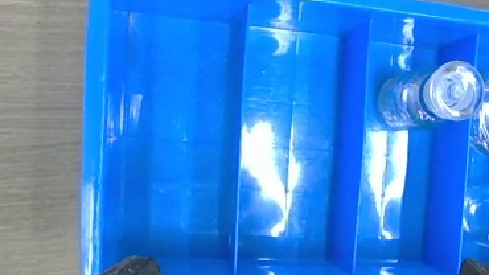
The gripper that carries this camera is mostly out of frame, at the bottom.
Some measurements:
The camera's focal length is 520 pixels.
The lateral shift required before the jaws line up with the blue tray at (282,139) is 2.4 cm to the left.
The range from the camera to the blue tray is 40.3 cm.
